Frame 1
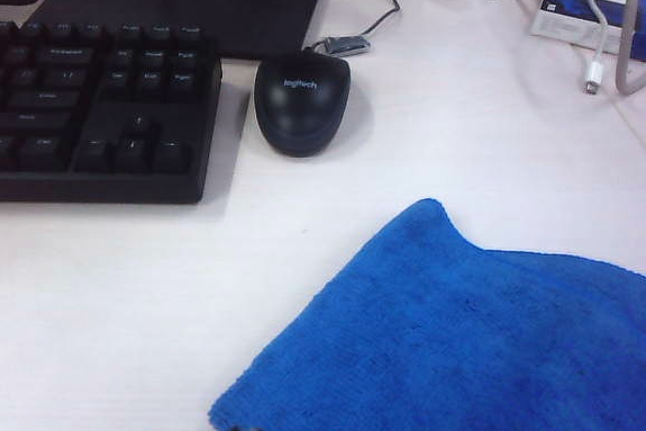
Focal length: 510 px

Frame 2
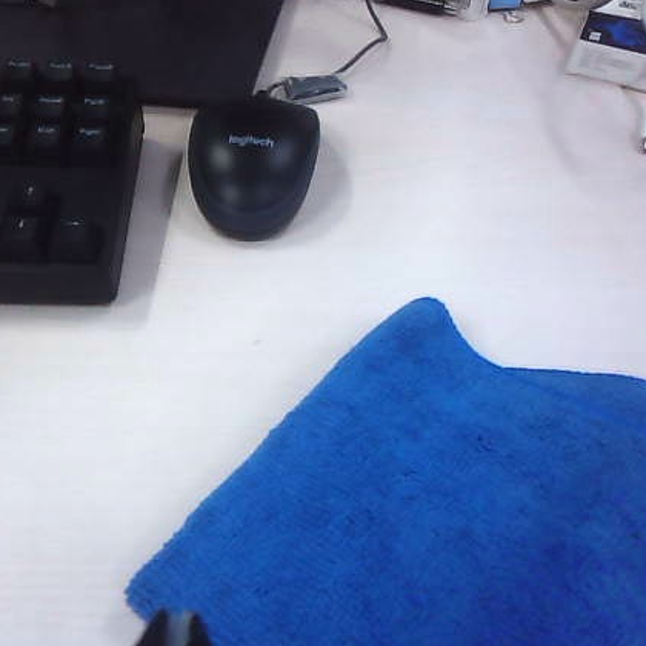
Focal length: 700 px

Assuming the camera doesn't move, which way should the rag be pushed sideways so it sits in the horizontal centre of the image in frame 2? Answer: Left
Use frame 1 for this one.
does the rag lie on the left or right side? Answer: Right
